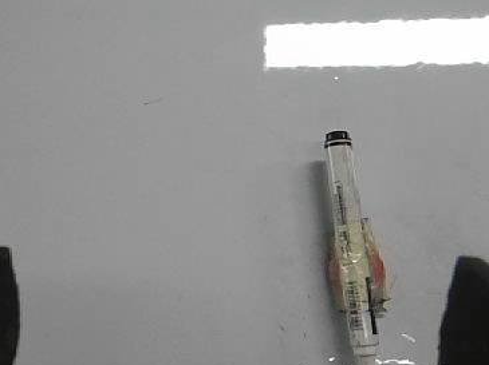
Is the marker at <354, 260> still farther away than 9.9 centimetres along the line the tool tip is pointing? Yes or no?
yes
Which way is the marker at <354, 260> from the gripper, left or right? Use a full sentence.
To center on the marker at <354, 260>, the arm must translate right.
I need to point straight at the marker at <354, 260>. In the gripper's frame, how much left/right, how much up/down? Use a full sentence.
The sideways and vertical offset from the gripper's axis to the marker at <354, 260> is 6.5 centimetres to the right and 12.2 centimetres down.
